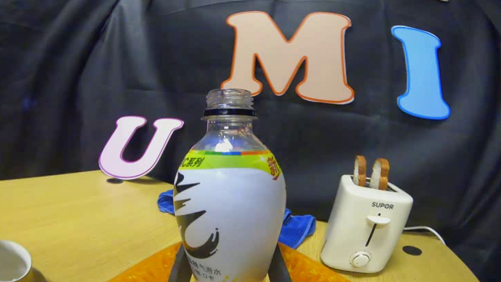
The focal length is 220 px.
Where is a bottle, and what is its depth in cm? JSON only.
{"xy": [230, 193], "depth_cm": 8.3}
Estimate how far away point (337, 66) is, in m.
0.436
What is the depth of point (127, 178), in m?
0.566
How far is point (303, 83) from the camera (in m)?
0.470
